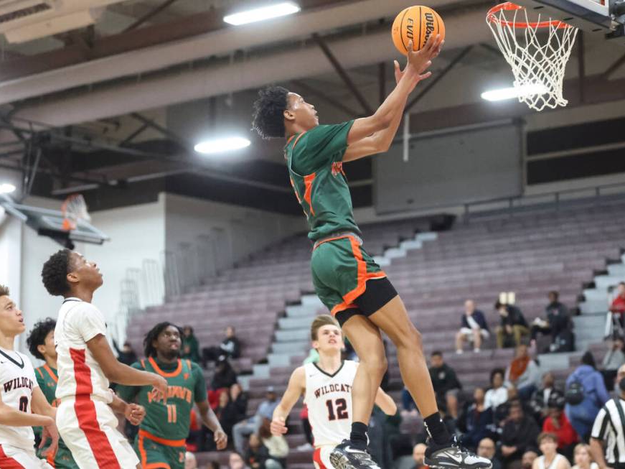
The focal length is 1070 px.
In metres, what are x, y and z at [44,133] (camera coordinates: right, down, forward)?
(-5.76, -2.18, 23.09)

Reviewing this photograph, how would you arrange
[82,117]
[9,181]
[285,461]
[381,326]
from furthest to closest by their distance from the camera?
[9,181] > [82,117] > [285,461] > [381,326]

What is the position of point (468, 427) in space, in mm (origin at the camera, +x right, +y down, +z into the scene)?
(2272, 2803, 15487)

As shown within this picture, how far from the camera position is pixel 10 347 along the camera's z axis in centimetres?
694

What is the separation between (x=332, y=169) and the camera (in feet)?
19.3

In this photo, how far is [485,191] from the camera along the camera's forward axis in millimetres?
26758

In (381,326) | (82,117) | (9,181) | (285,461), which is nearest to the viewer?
(381,326)

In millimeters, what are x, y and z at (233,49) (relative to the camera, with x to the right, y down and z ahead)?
(-1336, -3135, 18113)

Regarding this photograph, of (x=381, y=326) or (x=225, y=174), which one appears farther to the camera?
(x=225, y=174)

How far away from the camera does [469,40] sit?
56.7 ft

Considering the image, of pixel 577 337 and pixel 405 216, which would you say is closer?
pixel 577 337

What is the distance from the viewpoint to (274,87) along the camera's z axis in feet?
20.9

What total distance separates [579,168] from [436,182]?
382 centimetres

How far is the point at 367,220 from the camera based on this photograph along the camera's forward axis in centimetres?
2914

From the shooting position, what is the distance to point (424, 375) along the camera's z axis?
5.67 meters

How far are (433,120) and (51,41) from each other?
333 inches

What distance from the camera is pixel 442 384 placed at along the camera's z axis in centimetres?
1665

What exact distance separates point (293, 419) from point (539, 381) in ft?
15.4

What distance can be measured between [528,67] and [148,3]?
45.7 feet

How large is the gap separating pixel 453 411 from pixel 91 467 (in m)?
10.1

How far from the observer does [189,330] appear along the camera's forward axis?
21.1 metres

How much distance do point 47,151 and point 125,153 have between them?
1995 mm
